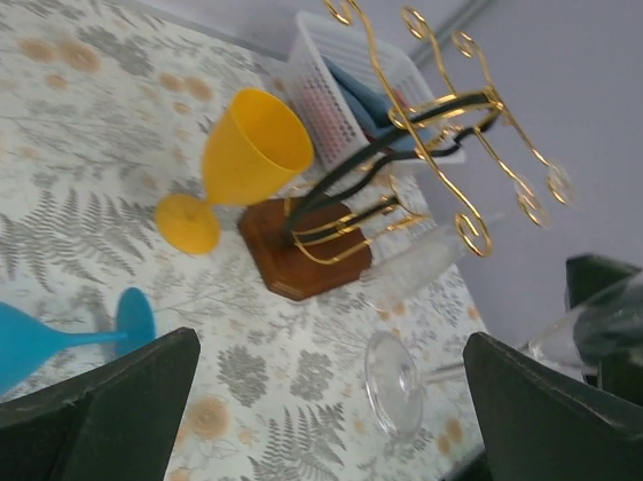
Q: In the camera image, which way does the gripper travel when it goes straight from the yellow goblet at pixel (271, 142) over to the blue goblet at pixel (8, 344): left or right?
A: Left.
Q: Is the yellow goblet at pixel (271, 142)'s center x pixel coordinate greater than the blue goblet at pixel (8, 344)'s?
A: Yes.
Q: If a horizontal line sweeps down the photo from its top edge, which would it touch first, the yellow goblet at pixel (271, 142) or the blue goblet at pixel (8, 344)?
A: The yellow goblet.
